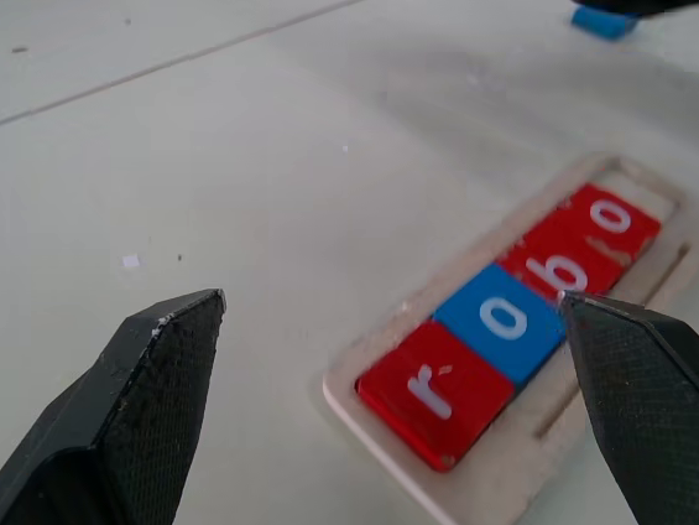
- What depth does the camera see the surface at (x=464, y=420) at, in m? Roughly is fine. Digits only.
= 0.13
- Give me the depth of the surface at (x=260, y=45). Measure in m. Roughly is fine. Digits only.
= 0.26
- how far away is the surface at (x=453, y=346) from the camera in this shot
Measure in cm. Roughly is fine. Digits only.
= 14
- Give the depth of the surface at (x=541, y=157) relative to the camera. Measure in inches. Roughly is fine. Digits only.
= 9
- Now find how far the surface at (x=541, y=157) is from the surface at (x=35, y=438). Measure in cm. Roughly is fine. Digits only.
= 22
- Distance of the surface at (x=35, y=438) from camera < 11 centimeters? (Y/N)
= Y
